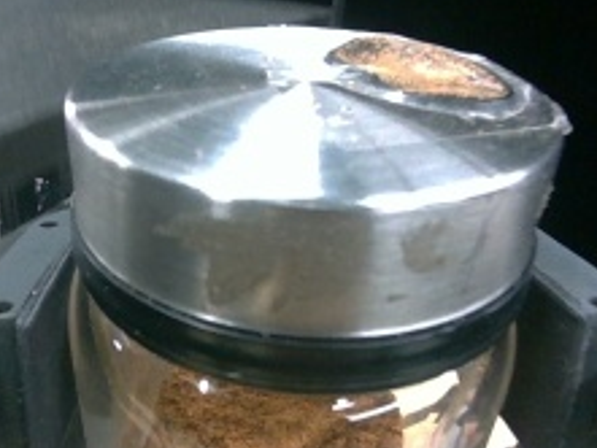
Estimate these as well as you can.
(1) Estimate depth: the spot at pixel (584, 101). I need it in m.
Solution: 1.000
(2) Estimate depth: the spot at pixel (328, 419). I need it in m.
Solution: 0.067
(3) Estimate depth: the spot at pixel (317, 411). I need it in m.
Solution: 0.066
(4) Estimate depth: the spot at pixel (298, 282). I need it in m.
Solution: 0.058
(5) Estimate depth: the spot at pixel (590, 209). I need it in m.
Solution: 1.055
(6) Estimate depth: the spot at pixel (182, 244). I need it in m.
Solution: 0.058
